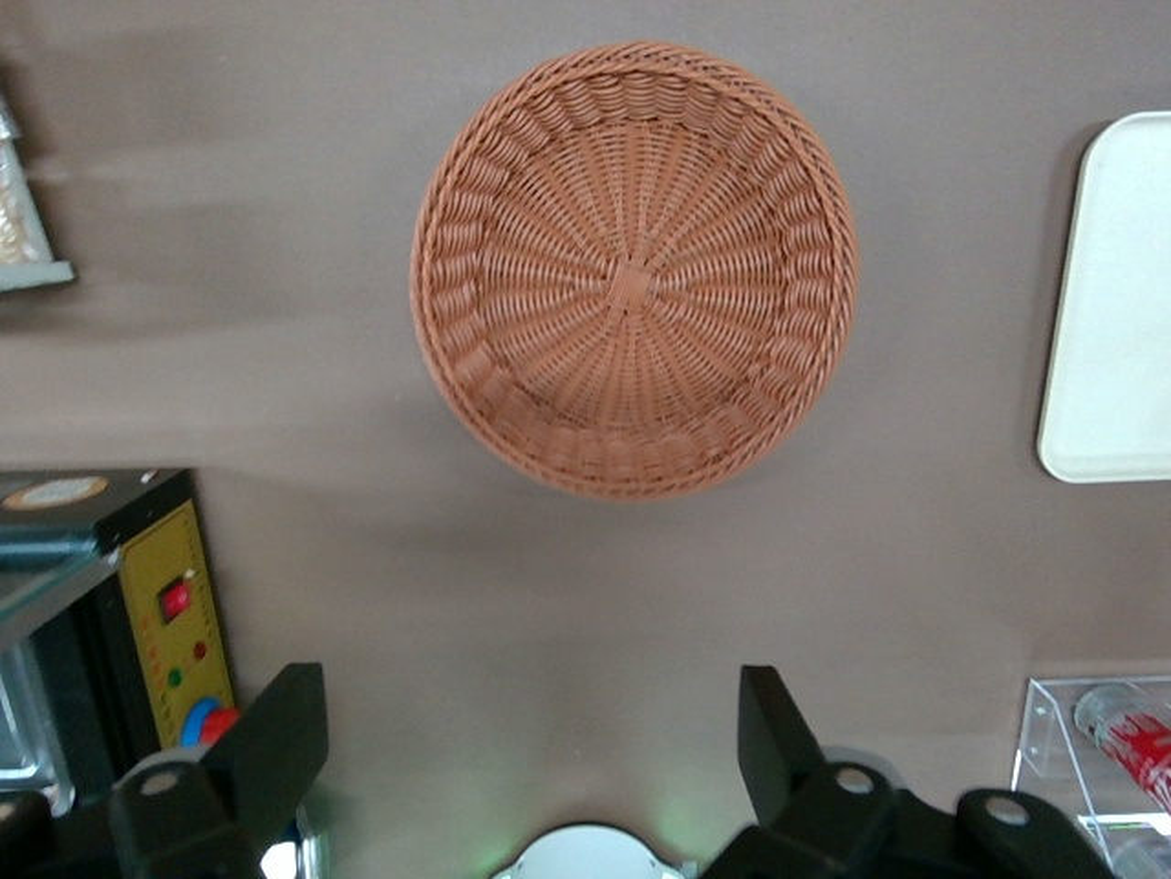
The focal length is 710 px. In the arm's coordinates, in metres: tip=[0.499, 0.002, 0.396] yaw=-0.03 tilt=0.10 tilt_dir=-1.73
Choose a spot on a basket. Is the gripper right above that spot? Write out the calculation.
Basket: pixel (635, 271)
Spot straight below the gripper: (577, 386)
Gap right in the image ≈ 0.044 m
Gap up in the image ≈ 0.082 m
Image right, in the arm's axes = (cos(yaw), sin(yaw)) = (cos(-0.03), sin(-0.03)) = (1.000, -0.030)
Image up, in the arm's axes = (-sin(yaw), cos(yaw)) = (0.030, 1.000)
Move = gap right × image right + gap up × image up = 0.044 × (1.000, -0.030) + 0.082 × (0.030, 1.000) = (0.046, 0.081) m
New position = tip + move = (0.499, 0.002) + (0.046, 0.081) = (0.545, 0.083) m
Distance to move = √(0.046² + 0.081²) = 0.093 m
Lined up (within 0.02 m)? 0.093 ≥ 0.02, so no
